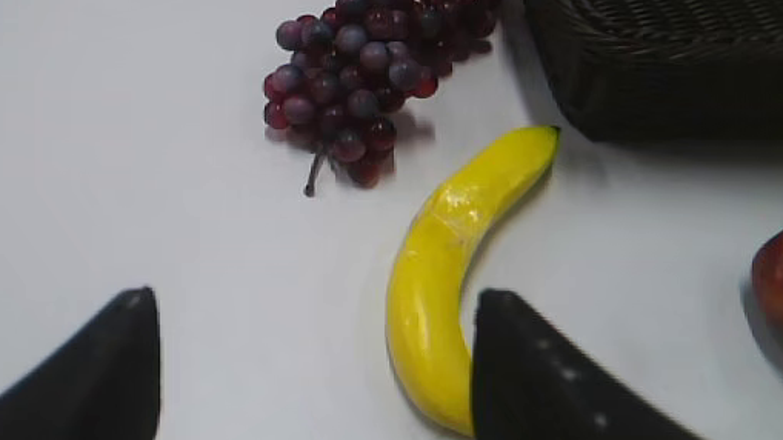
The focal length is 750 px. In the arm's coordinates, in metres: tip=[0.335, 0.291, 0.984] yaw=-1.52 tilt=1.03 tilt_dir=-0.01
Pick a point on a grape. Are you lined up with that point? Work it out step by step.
Grape: at (351, 37)
Where the gripper would land, going straight down: below the picture
Gap right in the picture ~ 0.043 m
Gap up in the picture ~ 0.270 m
Picture right, in the arm's axes = (cos(yaw), sin(yaw)) = (cos(-1.52), sin(-1.52)) = (0.051, -0.999)
Picture up, in the arm's axes = (-sin(yaw), cos(yaw)) = (0.999, 0.051)
Move = gap right * picture right + gap up * picture up = 0.043 * (0.051, -0.999) + 0.270 * (0.999, 0.051) = (0.272, -0.029) m
New position = tip + move = (0.335, 0.291) + (0.272, -0.029) = (0.607, 0.262) m
Distance to move = sqrt(0.272**2 + (-0.029)**2) = 0.274 m
Lined up (within 0.02 m)? 0.274 >= 0.02, so no
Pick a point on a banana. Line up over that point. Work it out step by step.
Banana: at (426, 345)
Where the gripper would land, going straight down: below the picture
Gap right in the picture ~ 0.074 m
Gap up in the picture ~ 0.091 m
Picture right, in the arm's axes = (cos(yaw), sin(yaw)) = (cos(-1.52), sin(-1.52)) = (0.051, -0.999)
Picture up, in the arm's axes = (-sin(yaw), cos(yaw)) = (0.999, 0.051)
Move = gap right * picture right + gap up * picture up = 0.074 * (0.051, -0.999) + 0.091 * (0.999, 0.051) = (0.095, -0.069) m
New position = tip + move = (0.335, 0.291) + (0.095, -0.069) = (0.430, 0.222) m
Distance to move = sqrt(0.095**2 + (-0.069)**2) = 0.117 m
Lined up before the move (within 0.02 m)? 0.117 >= 0.02, so no
